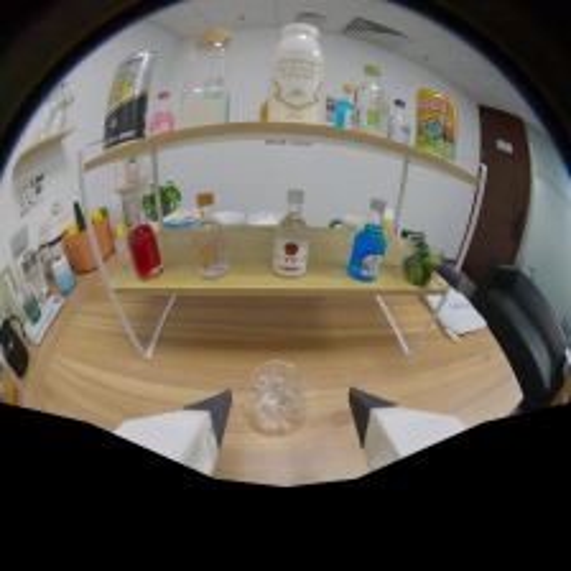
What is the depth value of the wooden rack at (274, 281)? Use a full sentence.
Looking through the camera, the wooden rack at (274, 281) is about 0.255 m away.
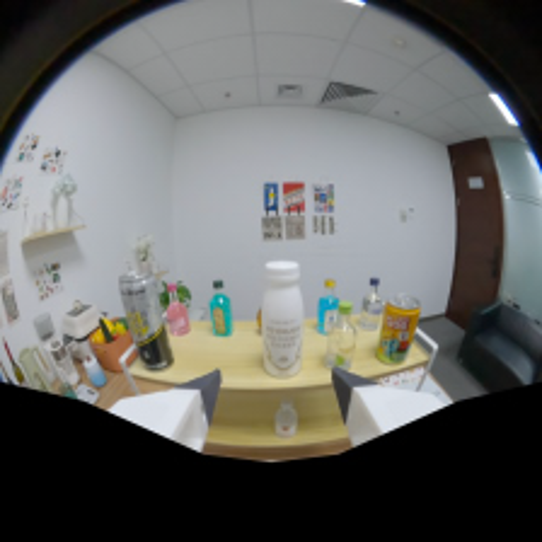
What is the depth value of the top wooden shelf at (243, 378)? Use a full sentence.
Looking through the camera, the top wooden shelf at (243, 378) is about 0.257 m away.
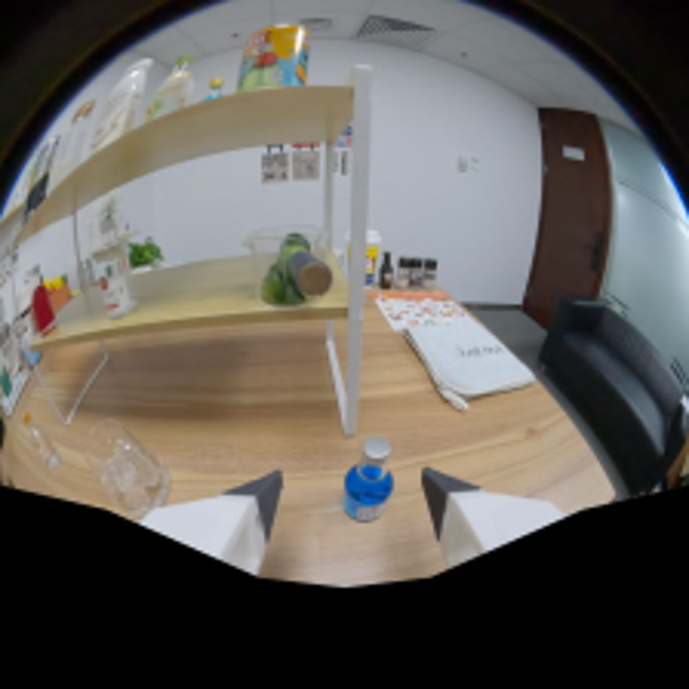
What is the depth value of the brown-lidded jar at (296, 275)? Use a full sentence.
Looking through the camera, the brown-lidded jar at (296, 275) is about 0.140 m away.
